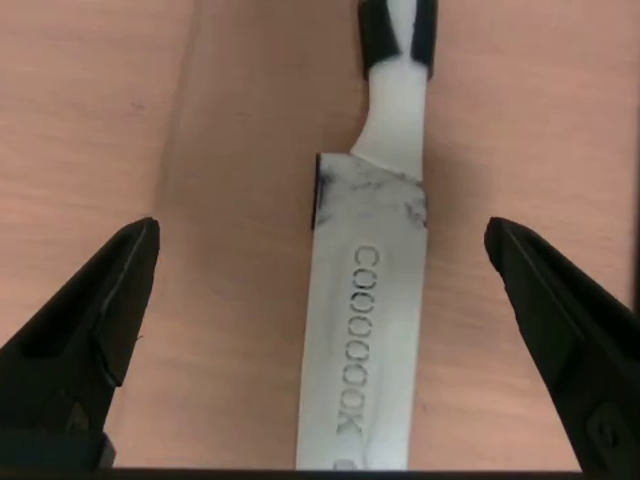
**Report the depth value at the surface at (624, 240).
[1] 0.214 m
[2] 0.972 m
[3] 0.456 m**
1

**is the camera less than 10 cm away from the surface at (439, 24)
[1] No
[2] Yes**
1

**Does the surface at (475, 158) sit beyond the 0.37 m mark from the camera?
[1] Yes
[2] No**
2

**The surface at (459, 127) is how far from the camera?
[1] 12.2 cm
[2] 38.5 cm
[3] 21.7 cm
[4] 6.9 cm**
3

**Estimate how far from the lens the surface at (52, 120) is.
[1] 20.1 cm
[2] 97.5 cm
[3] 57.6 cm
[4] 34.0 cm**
1

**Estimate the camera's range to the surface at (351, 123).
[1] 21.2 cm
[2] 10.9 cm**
1

